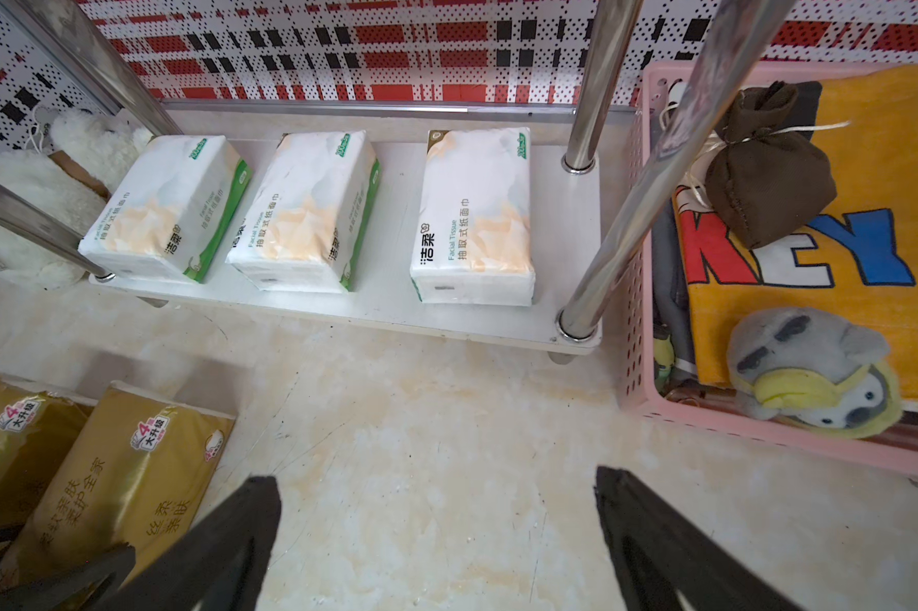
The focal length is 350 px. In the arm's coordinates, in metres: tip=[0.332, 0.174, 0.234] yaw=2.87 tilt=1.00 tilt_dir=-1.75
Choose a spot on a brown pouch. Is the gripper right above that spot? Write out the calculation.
Brown pouch: at (770, 181)
Spot straight below the gripper: (472, 514)
Offset right in the picture ≈ 0.234 m
Offset up in the picture ≈ 0.202 m
Picture right, in the arm's axes = (cos(yaw), sin(yaw)) = (cos(2.87), sin(2.87)) = (-0.963, 0.268)
Picture up, in the arm's axes = (-sin(yaw), cos(yaw)) = (-0.268, -0.963)
Move = offset right × picture right + offset up × picture up = 0.234 × (-0.963, 0.268) + 0.202 × (-0.268, -0.963) = (-0.279, -0.132) m
Target = tip + move = (0.332, 0.174) + (-0.279, -0.132) = (0.053, 0.042) m
Distance to move = √((-0.279)² + (-0.132)²) = 0.309 m
Lined up (within 0.02 m)? 0.309 ≥ 0.02, so no
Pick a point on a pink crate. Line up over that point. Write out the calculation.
Pink crate: at (715, 421)
Spot straight below the gripper: (472, 514)
Offset right in the picture ≈ 0.160 m
Offset up in the picture ≈ 0.049 m
Picture right, in the arm's axes = (cos(yaw), sin(yaw)) = (cos(2.87), sin(2.87)) = (-0.963, 0.268)
Picture up, in the arm's axes = (-sin(yaw), cos(yaw)) = (-0.268, -0.963)
Move = offset right × picture right + offset up × picture up = 0.160 × (-0.963, 0.268) + 0.049 × (-0.268, -0.963) = (-0.167, -0.004) m
Target = tip + move = (0.332, 0.174) + (-0.167, -0.004) = (0.165, 0.170) m
Distance to move = √((-0.167)² + (-0.004)²) = 0.167 m
Lined up to begin with (within 0.02 m)? 0.167 ≥ 0.02, so no
